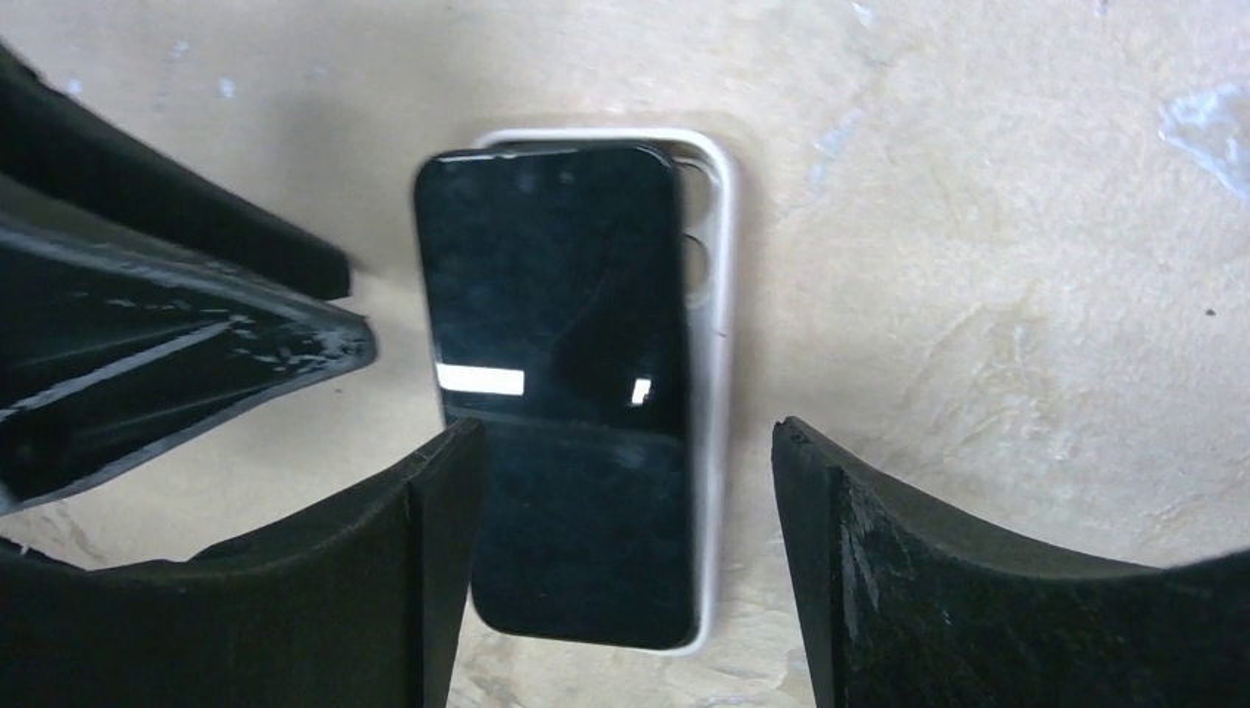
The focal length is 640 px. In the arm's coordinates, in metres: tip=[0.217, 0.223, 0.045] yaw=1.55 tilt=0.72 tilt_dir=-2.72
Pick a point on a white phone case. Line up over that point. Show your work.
White phone case: at (696, 151)
Going straight down, the gripper lands at: (658, 403)
Error right in the picture ≈ 0.006 m
Error up in the picture ≈ 0.063 m
Picture right, in the arm's axes = (cos(yaw), sin(yaw)) = (cos(1.55), sin(1.55)) = (0.021, 1.000)
Picture up, in the arm's axes = (-sin(yaw), cos(yaw)) = (-1.000, 0.021)
Move = error right × picture right + error up × picture up = 0.006 × (0.021, 1.000) + 0.063 × (-1.000, 0.021) = (-0.063, 0.007) m
New position = tip + move = (0.217, 0.223) + (-0.063, 0.007) = (0.154, 0.230) m
Distance to move = √((-0.063)² + 0.007²) = 0.063 m
Lined up already (within 0.02 m)? 0.063 ≥ 0.02, so no
